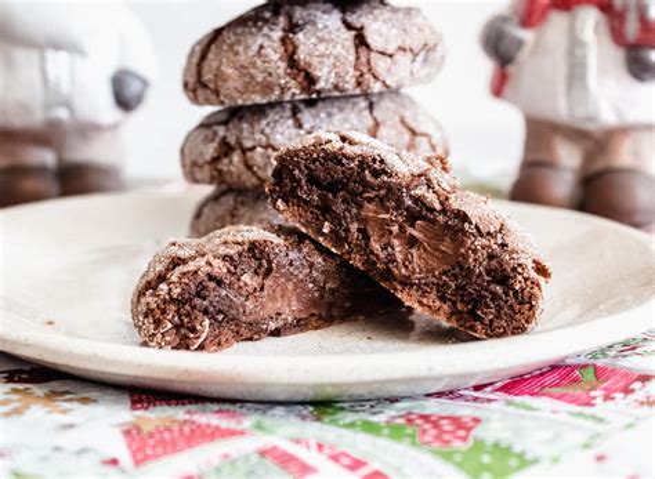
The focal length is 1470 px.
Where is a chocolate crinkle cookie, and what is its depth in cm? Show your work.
Pixel: (412, 232)
Edges: (279, 152), (539, 309)
Span in pixels = sqrt((539 - 279)^2 + (309 - 152)^2) = 304 px
True span: about 6.7 cm
Distance from the camera = focal length * true span / span in pixels = 1470 * 6.7 / 304 = 32.4 cm
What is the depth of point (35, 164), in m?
0.483
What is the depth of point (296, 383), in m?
0.278
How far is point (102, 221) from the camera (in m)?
0.450
